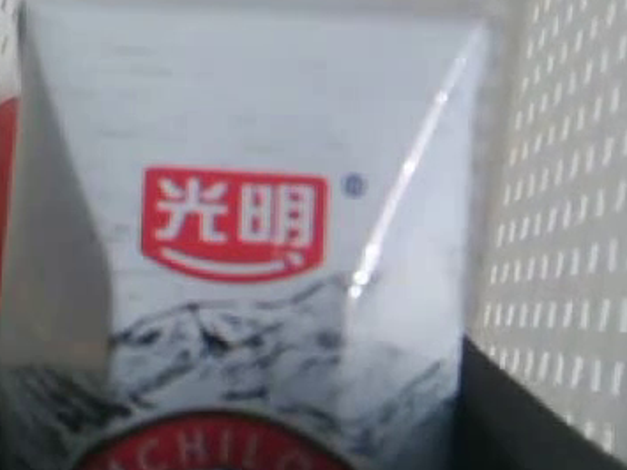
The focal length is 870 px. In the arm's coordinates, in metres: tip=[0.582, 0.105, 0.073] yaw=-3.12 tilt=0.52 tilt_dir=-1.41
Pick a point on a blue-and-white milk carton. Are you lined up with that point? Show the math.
Blue-and-white milk carton: pixel (249, 278)
Where the gripper would land: (221, 382)
Offset right in the image ≈ 0.004 m
Offset up in the image ≈ 0.015 m
Image right, in the arm's axes = (cos(yaw), sin(yaw)) = (cos(-3.12), sin(-3.12)) = (-1.000, -0.022)
Image up, in the arm's axes = (-sin(yaw), cos(yaw)) = (0.022, -1.000)
Move = offset right * image right + offset up * image up = 0.004 * (-1.000, -0.022) + 0.015 * (0.022, -1.000) = (-0.004, -0.015) m
Target = tip + move = (0.582, 0.105) + (-0.004, -0.015) = (0.578, 0.090) m
Distance to move = sqrt((-0.004)^2 + (-0.015)^2) = 0.016 m
Lined up (within 0.02 m)? 0.016 < 0.02, so yes
